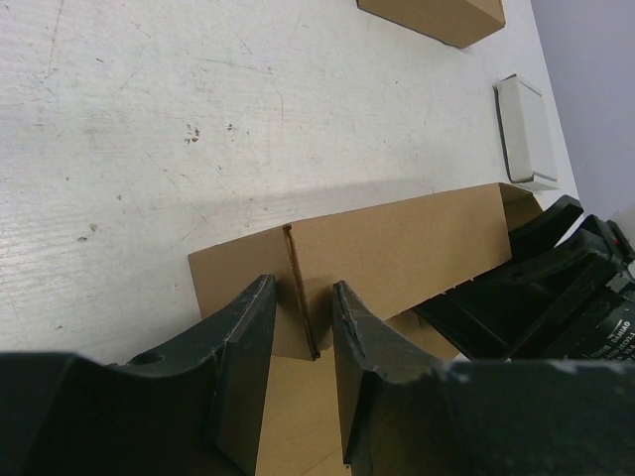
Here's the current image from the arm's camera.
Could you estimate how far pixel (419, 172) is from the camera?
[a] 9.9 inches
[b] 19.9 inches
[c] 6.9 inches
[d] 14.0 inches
d
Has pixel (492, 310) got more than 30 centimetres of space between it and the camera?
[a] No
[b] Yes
a
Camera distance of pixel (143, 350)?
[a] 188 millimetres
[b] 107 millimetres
a
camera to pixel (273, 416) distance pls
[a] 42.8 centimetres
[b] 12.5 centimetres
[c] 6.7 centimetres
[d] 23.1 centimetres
d
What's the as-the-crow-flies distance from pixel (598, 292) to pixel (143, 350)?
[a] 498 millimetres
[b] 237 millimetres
b
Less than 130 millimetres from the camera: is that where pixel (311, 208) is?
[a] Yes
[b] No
b
